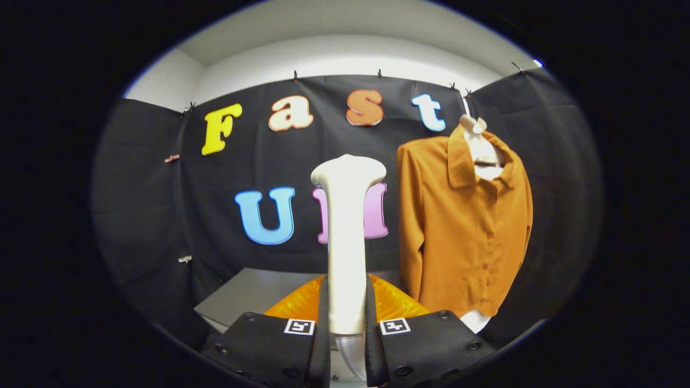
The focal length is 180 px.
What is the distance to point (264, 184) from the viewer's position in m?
0.77

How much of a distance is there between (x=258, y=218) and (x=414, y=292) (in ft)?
2.47

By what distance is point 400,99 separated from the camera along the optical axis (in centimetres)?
82.2

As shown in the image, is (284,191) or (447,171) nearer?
(447,171)

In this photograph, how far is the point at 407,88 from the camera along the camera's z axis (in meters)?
0.82

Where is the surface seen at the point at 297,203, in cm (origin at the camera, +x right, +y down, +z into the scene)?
(-23.9, 1.5, 80.6)

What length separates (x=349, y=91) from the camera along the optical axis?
0.78 m

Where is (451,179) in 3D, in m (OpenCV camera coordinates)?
(0.208, -0.051, 0.312)

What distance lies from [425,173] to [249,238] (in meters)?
0.85

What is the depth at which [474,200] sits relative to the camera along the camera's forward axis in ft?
1.01

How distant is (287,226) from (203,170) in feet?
1.98

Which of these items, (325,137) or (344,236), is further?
(325,137)

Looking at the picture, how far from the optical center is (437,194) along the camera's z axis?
316 mm

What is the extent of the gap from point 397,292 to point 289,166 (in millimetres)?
794

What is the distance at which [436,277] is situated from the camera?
311 mm

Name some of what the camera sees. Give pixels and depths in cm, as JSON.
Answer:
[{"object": "grey table", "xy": [242, 296], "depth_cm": 34.2}, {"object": "steamer", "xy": [347, 242], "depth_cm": 13.3}, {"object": "shirt", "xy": [463, 226], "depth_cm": 31.1}]

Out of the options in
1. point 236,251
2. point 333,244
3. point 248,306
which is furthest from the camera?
point 236,251

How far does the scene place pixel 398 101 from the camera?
0.82 metres
